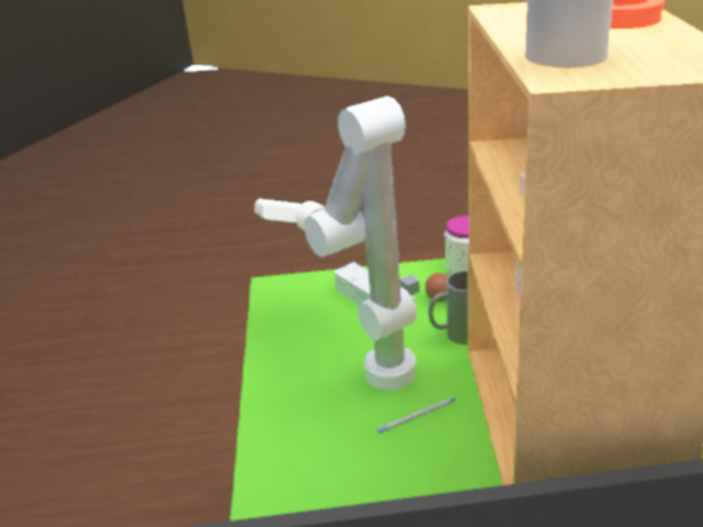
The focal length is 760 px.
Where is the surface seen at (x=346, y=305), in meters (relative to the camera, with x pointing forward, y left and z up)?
(1.500, 0.010, -0.083)

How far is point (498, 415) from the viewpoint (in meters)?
1.19

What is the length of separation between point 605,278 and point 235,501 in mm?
611

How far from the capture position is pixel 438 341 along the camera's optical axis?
138.0cm

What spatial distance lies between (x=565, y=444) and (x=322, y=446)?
390 millimetres

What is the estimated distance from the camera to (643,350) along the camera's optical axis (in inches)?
34.54

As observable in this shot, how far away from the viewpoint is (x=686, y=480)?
0.87 metres

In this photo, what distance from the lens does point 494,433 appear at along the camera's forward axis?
3.795ft

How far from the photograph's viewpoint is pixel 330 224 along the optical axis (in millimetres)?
1128

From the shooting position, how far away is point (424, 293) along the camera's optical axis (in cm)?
151.6

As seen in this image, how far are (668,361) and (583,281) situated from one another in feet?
0.55

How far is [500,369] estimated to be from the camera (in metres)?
1.28

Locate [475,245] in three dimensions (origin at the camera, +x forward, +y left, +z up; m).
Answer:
(1.222, -0.200, 0.028)

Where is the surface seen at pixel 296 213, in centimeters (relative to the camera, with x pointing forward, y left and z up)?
(128.2, 9.1, 8.4)

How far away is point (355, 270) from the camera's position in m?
1.53

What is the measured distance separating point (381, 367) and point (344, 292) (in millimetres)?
285

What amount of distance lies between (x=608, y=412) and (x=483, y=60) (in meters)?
0.51
